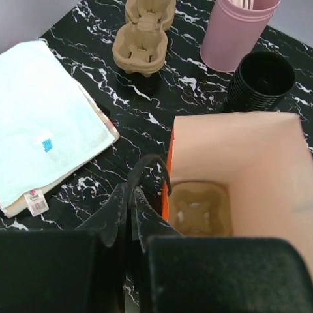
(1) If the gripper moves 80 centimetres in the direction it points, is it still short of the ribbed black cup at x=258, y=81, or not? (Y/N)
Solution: N
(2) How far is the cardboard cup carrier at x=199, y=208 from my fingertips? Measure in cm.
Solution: about 28.6 centimetres
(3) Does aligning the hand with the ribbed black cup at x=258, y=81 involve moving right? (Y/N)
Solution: Y
